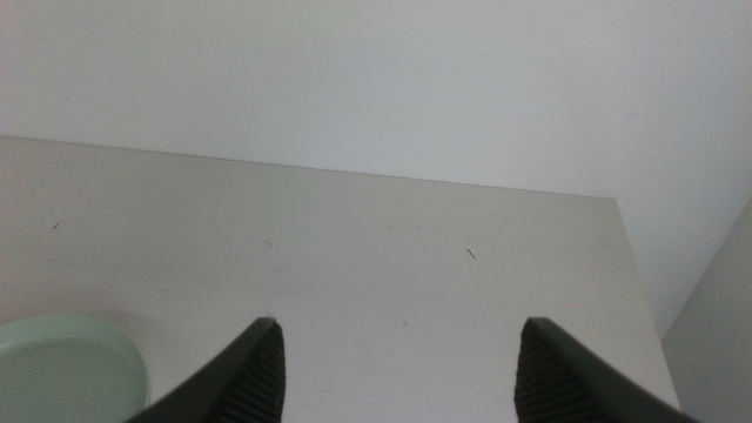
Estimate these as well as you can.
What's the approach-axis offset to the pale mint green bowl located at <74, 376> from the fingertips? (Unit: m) Looks like 0.257 m.
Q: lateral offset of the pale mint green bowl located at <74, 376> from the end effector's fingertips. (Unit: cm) It's 25.0 cm left.
